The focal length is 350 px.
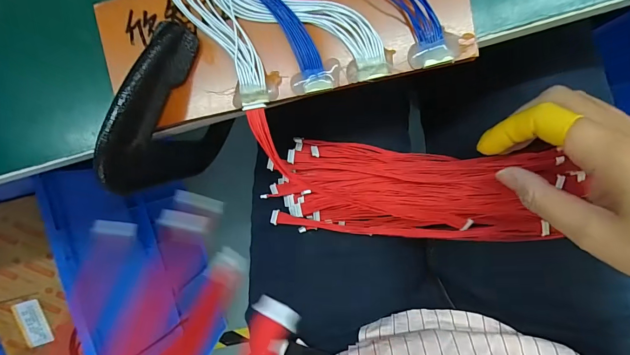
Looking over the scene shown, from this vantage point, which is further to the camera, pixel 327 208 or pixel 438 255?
pixel 438 255

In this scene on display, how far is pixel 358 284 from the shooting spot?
31.8cm

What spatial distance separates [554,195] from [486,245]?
0.426 feet

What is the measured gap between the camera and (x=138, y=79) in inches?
6.67

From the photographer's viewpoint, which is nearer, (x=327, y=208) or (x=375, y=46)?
(x=375, y=46)

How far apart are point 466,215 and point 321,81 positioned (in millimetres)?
187

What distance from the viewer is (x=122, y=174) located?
18.9 centimetres

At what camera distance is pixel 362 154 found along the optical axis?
30.0 cm

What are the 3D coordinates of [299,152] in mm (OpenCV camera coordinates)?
(-13, -21, 290)

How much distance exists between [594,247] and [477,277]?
14.6 centimetres

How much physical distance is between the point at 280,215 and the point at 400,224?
4.12 inches

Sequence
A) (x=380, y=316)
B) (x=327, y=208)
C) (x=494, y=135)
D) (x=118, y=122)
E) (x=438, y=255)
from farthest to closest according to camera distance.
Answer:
(x=438, y=255) > (x=380, y=316) > (x=327, y=208) > (x=494, y=135) > (x=118, y=122)

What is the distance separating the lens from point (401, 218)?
0.301 m

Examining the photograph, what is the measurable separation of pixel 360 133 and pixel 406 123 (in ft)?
0.171

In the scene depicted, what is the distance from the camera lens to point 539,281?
31.1 centimetres

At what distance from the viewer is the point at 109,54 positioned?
0.676 feet

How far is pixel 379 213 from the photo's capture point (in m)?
0.300

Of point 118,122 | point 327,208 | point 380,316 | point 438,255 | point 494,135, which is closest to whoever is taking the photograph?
point 118,122

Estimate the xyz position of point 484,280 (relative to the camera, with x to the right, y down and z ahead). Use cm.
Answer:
(15.9, 9.7, 32.9)

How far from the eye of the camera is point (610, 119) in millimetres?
199

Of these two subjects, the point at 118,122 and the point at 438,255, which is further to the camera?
the point at 438,255

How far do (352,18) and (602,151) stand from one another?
149mm

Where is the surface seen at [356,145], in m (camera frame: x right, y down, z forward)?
(0.036, -0.027, 0.301)
